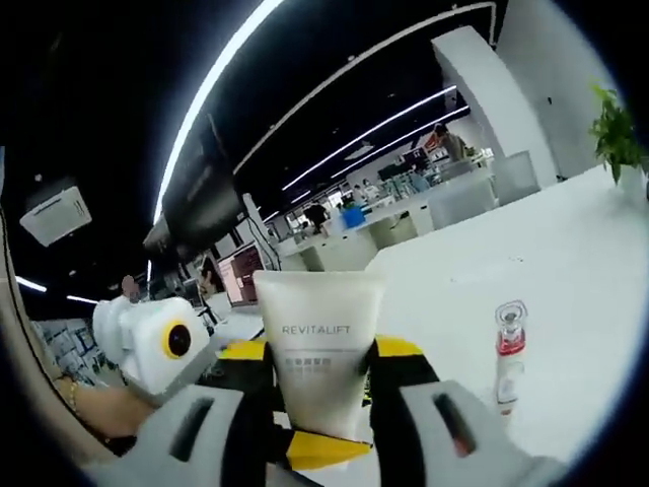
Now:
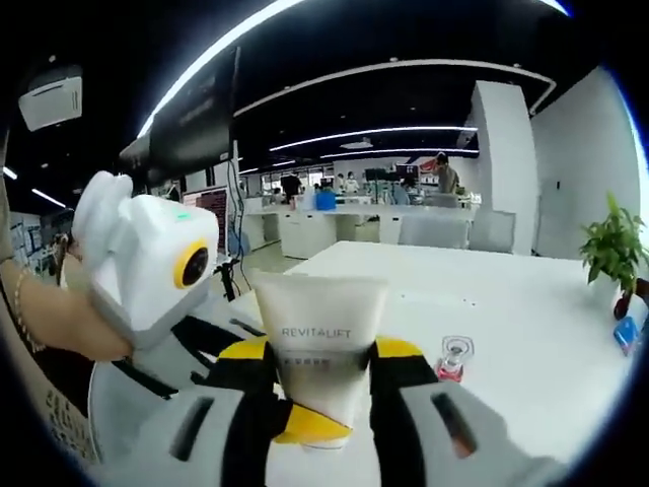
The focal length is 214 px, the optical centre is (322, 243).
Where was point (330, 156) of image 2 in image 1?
[340, 173]
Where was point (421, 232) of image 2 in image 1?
[451, 209]
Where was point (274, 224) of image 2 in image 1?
[314, 257]
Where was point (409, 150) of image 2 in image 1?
[408, 135]
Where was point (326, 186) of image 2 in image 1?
[348, 202]
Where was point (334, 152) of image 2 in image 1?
[342, 167]
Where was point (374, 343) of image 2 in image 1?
on the gripper
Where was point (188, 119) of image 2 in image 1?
[194, 192]
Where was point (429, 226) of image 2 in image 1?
[455, 201]
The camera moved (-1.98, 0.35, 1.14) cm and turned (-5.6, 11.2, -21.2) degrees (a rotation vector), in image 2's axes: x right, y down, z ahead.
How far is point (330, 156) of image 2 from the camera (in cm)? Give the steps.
Match in image 1: (340, 173)
Lens distortion: small
Corrected for the turn = (340, 173) rotated by (5.6, -11.2, 21.2) degrees = (328, 154)
Shift in x = 328 − 330 = -2 px, too small to triangulate
Estimated depth ≈ 542.2 cm
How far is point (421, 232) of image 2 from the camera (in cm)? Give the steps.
Match in image 1: (451, 209)
Lens distortion: too large to triangulate
Estimated depth ≈ 122.4 cm
